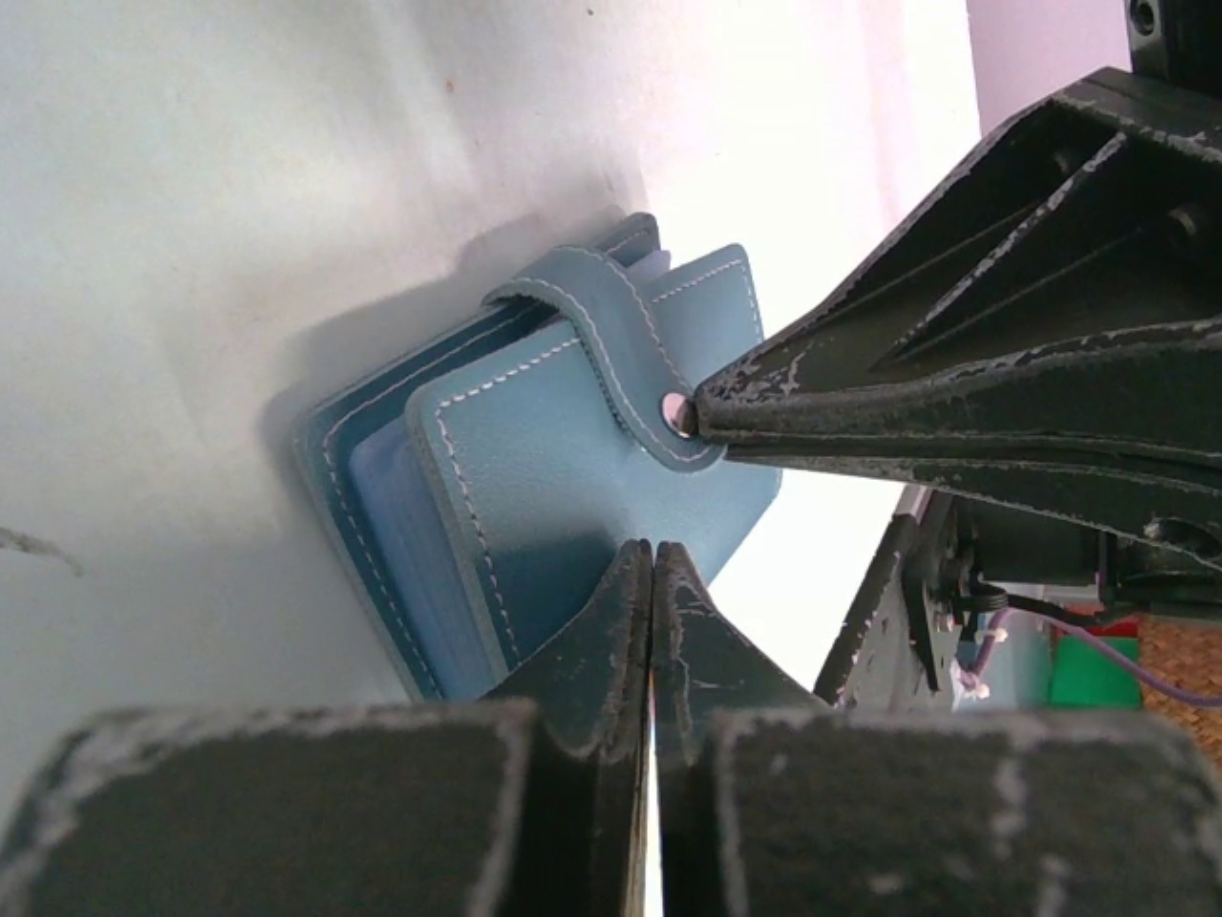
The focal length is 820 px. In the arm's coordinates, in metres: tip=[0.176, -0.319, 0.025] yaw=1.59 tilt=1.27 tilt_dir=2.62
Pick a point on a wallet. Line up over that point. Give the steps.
Wallet: pixel (497, 459)
Where the gripper would land: (652, 559)
Gap right in the picture ≈ -0.038 m
Gap up in the picture ≈ 0.016 m
Picture right, in the arm's axes = (cos(yaw), sin(yaw)) = (cos(1.59), sin(1.59)) = (-0.019, 1.000)
Picture up, in the arm's axes = (-sin(yaw), cos(yaw)) = (-1.000, -0.019)
Move = gap right × picture right + gap up × picture up = -0.038 × (-0.019, 1.000) + 0.016 × (-1.000, -0.019) = (-0.015, -0.038) m
Target = tip + move = (0.176, -0.319) + (-0.015, -0.038) = (0.161, -0.357) m
Distance to move = √((-0.015)² + (-0.038)²) = 0.041 m
Lined up before moving (within 0.02 m)? 0.041 ≥ 0.02, so no
